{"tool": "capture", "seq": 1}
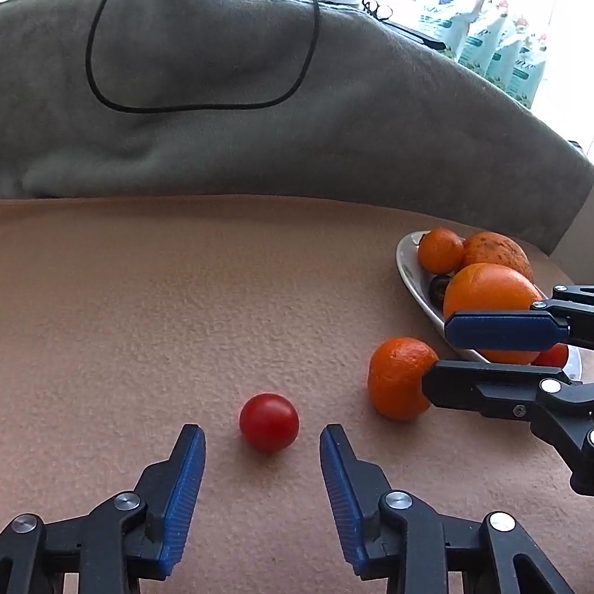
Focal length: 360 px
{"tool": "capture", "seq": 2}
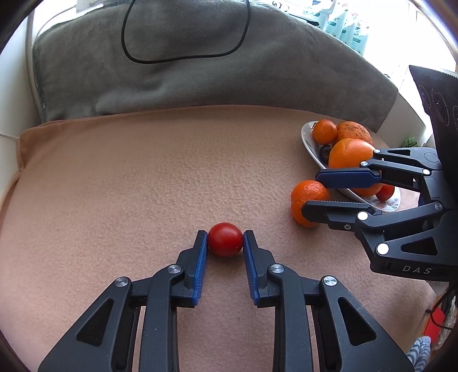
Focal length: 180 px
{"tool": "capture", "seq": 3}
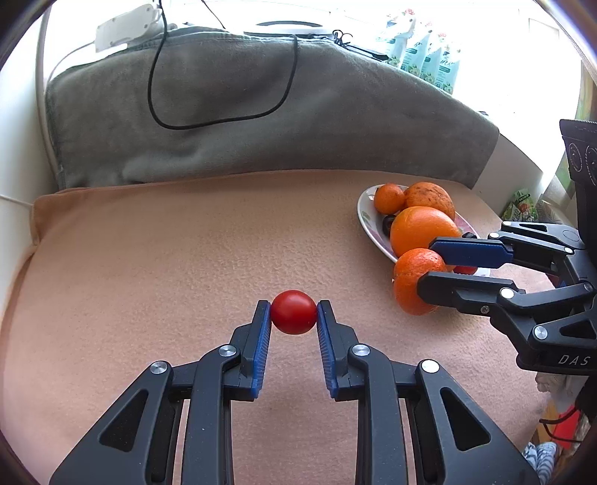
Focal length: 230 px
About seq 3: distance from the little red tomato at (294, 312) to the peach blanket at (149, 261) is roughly 151mm
